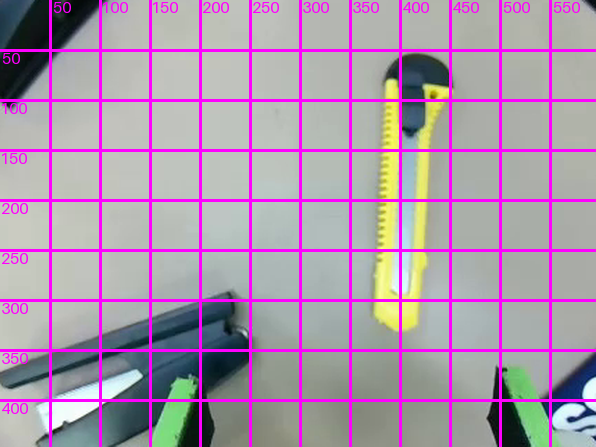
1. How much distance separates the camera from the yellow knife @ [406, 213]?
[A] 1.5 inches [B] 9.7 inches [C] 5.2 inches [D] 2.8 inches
B
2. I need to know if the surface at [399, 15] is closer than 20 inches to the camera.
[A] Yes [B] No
A
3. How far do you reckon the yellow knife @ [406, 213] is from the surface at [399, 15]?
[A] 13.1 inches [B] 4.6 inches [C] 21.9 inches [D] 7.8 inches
B
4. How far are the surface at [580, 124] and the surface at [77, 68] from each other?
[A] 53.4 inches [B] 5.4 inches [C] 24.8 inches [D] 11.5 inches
D
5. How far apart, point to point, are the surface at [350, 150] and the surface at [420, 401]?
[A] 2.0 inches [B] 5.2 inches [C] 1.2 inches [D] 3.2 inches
B
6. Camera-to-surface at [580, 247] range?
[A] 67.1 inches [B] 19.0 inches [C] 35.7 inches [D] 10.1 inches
D
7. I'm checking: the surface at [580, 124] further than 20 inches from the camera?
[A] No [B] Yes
A
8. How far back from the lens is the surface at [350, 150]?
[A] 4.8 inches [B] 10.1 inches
B
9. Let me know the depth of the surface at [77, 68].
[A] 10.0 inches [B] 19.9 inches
A
